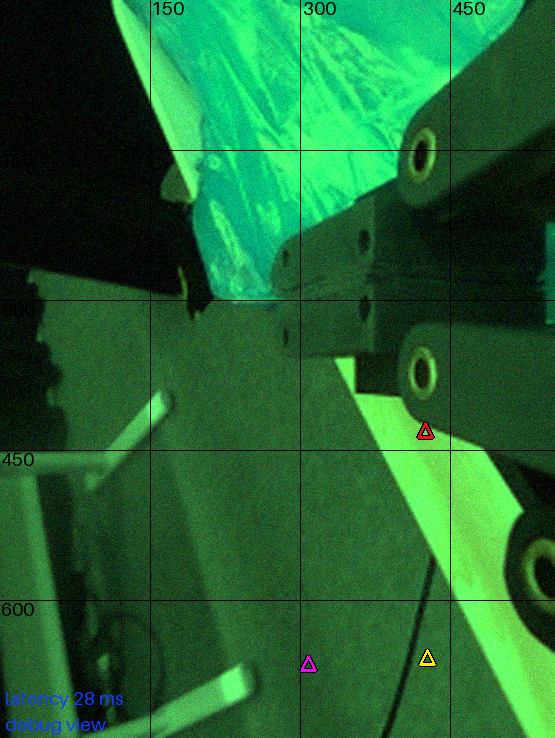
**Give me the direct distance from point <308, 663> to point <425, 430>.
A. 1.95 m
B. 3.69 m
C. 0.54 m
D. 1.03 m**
D.

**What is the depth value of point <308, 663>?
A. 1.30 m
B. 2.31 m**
A.

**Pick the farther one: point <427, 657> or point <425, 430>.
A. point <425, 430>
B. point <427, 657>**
B.

